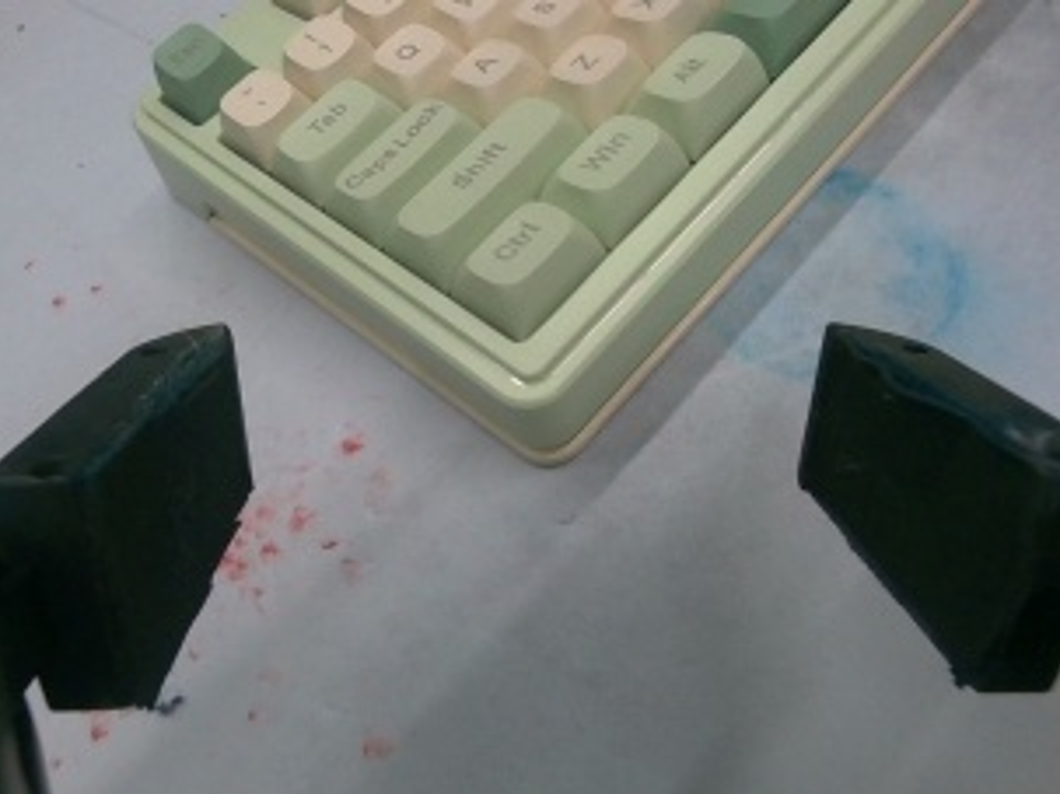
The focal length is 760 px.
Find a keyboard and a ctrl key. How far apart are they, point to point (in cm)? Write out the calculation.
Keyboard: pixel (509, 169), depth ≈ 13.6 cm
Ctrl key: pixel (530, 264), depth ≈ 12.5 cm
Gap in the image plane ≈ 1.9 cm
Depth gap = 13.6 - 12.5 = 1.1 cm
Total distance = sqrt(gap in the image plane^2 + depth gap^2) = sqrt(1.9^2 + 1.1^2) = 2.2 cm
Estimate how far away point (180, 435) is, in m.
0.085
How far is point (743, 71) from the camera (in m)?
0.136
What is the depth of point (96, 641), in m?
0.072
